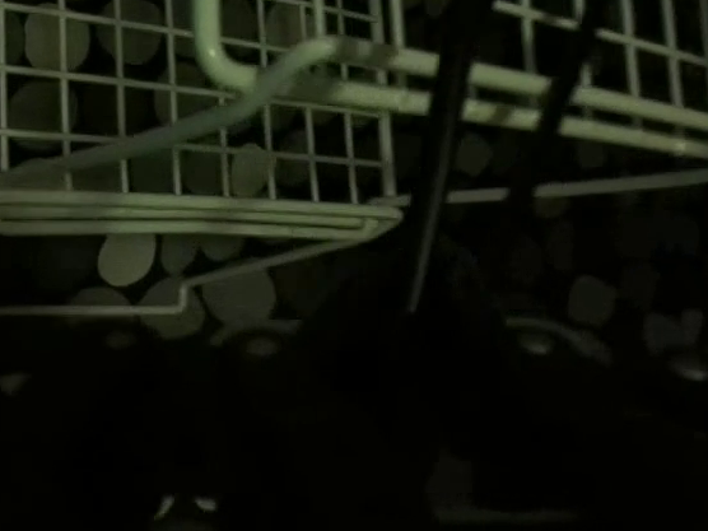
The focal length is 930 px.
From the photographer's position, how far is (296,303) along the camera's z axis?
0.667m

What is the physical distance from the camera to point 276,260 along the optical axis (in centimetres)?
63.7

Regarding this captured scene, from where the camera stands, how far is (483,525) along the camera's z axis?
9.6cm

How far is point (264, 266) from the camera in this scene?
2.104 ft

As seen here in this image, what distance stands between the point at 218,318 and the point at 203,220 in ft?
0.734

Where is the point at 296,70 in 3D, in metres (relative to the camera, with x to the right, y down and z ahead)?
(-0.012, -0.042, 0.197)

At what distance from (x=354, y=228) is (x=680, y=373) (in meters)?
0.366

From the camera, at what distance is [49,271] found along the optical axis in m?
0.547

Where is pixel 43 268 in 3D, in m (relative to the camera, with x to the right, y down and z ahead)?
(-0.187, 0.002, 0.545)

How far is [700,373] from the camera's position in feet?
0.418

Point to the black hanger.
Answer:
(456, 64)

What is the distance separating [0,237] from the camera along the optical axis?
52.9 cm

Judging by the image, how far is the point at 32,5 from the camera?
369mm

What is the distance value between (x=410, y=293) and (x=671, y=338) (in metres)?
0.856
